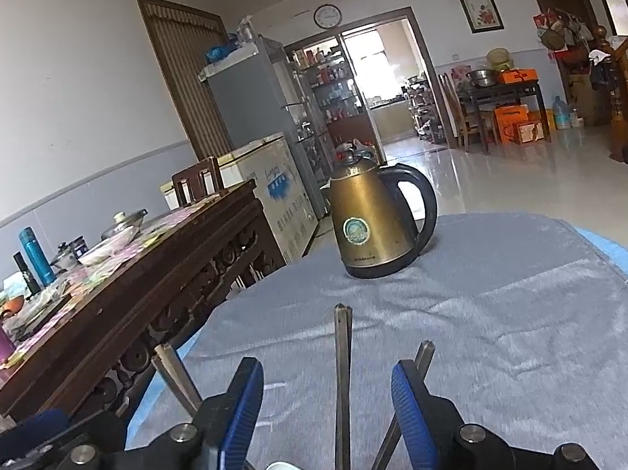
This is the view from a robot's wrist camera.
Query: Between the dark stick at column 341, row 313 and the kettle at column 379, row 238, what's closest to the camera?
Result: The dark stick
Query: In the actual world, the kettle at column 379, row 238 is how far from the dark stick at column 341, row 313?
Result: 0.447 m
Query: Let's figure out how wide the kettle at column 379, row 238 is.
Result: 0.198 m
